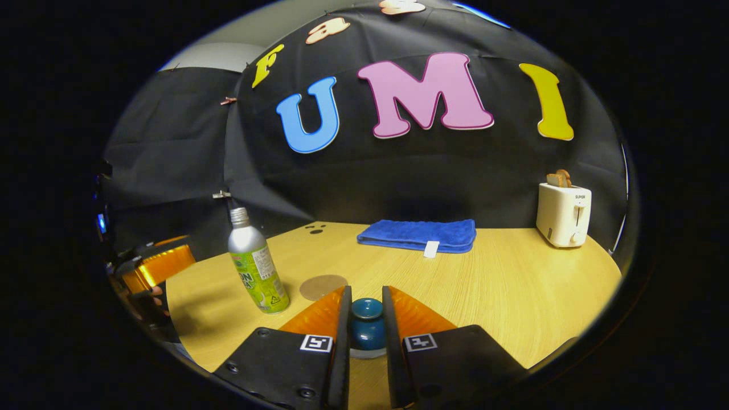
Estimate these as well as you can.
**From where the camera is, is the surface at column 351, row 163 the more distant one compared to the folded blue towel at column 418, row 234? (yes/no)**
Yes

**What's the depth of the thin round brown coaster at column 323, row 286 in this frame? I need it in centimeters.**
33.7

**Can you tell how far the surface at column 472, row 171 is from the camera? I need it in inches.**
18.5

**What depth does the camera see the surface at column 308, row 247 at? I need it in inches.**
22.6

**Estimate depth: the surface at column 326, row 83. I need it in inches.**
22.3

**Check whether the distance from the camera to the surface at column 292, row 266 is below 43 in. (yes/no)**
Yes

